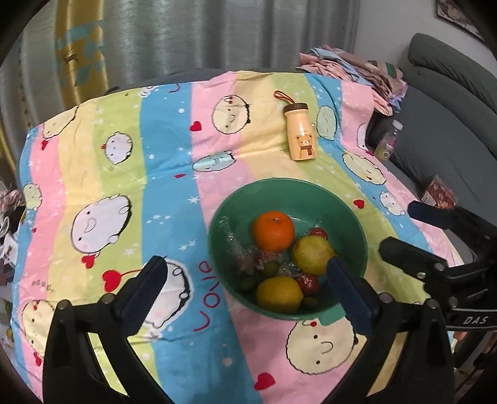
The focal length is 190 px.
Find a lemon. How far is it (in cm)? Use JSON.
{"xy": [280, 293], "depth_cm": 20.2}
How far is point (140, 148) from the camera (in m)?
0.375
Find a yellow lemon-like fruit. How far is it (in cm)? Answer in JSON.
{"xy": [311, 253], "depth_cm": 23.8}
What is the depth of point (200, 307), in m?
0.227
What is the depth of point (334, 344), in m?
0.185
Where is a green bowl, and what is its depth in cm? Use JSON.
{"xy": [309, 205], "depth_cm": 30.5}
